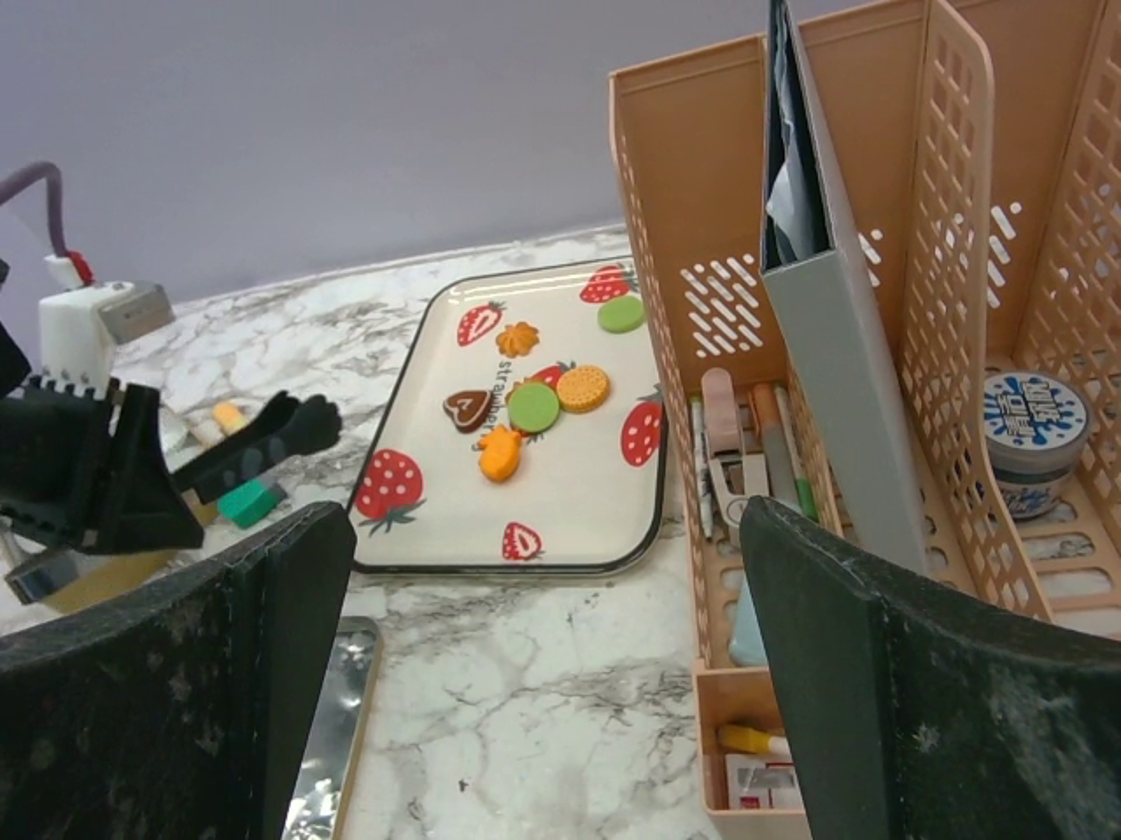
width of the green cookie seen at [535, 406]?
4.6 centimeters
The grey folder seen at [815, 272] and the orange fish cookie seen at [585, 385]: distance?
41.9 centimeters
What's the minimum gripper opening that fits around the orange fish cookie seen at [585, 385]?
4.4 centimeters
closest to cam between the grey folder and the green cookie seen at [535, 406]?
the grey folder
